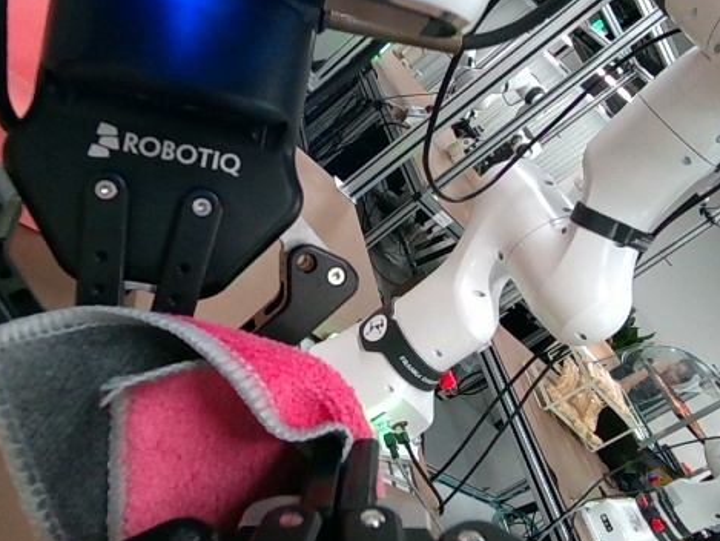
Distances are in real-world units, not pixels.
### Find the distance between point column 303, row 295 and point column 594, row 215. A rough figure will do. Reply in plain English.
It's about 0.51 m.

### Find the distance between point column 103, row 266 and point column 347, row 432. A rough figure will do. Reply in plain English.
It's about 0.09 m.

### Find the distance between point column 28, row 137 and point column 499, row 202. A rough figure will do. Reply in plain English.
It's about 0.61 m.

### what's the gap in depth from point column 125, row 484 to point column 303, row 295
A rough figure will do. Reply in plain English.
Point column 303, row 295 is 0.05 m farther back.

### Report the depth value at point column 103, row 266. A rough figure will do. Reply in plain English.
Maybe 0.18 m.

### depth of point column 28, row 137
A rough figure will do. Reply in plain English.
About 0.17 m.

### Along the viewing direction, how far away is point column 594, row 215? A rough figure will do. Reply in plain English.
I'd estimate 0.64 m.

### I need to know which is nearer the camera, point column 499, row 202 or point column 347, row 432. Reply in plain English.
Going with point column 347, row 432.

